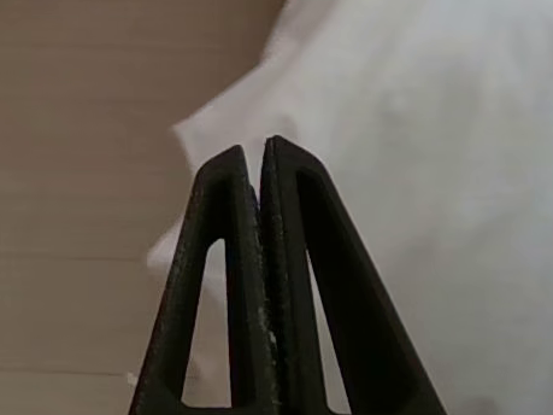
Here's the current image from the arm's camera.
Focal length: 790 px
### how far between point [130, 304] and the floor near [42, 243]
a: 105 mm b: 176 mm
b: 176 mm

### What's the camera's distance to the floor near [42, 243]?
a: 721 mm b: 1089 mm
b: 1089 mm

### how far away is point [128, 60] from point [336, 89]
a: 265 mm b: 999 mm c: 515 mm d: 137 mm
b: 999 mm

